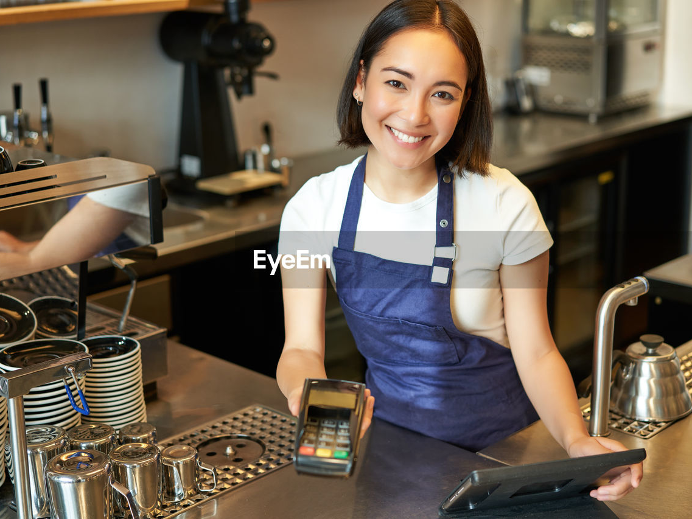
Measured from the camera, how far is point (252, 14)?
3268mm

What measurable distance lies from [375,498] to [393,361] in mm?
383

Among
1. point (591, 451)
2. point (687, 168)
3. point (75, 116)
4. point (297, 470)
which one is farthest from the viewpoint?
point (687, 168)

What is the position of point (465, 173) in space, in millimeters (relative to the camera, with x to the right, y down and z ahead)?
(216, -156, 1562)

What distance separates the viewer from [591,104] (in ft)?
13.3

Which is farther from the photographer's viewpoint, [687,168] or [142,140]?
[687,168]

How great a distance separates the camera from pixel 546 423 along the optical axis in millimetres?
1435

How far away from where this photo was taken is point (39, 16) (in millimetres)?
2340

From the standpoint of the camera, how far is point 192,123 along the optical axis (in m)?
2.98

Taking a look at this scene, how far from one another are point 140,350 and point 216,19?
1539 millimetres

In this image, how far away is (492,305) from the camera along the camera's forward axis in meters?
1.58

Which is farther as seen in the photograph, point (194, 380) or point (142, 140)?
point (142, 140)

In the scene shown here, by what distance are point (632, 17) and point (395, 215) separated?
10.2 feet

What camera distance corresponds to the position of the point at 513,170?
3.26 metres

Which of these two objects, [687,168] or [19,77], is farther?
[687,168]

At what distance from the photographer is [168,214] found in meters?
2.81

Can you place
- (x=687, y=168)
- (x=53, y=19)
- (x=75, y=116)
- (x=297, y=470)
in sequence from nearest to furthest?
(x=297, y=470), (x=53, y=19), (x=75, y=116), (x=687, y=168)

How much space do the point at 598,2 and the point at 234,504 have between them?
3291 millimetres

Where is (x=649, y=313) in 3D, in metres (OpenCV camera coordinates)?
(0.88, 0.15, 2.48)

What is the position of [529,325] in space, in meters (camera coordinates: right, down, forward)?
(0.32, 0.11, 1.49)

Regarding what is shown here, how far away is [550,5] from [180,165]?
2148 millimetres

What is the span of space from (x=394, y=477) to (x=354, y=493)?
0.08m

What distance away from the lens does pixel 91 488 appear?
1.16 meters
